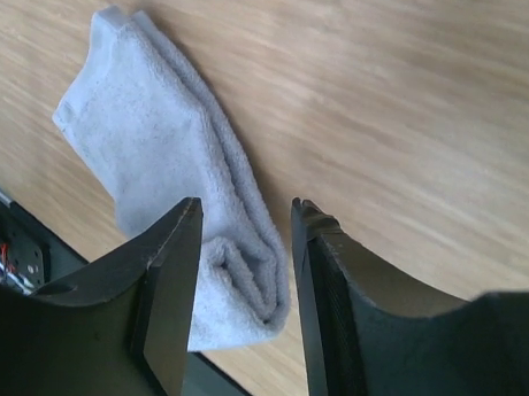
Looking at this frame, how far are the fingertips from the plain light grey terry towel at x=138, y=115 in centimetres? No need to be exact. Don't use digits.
fourteen centimetres

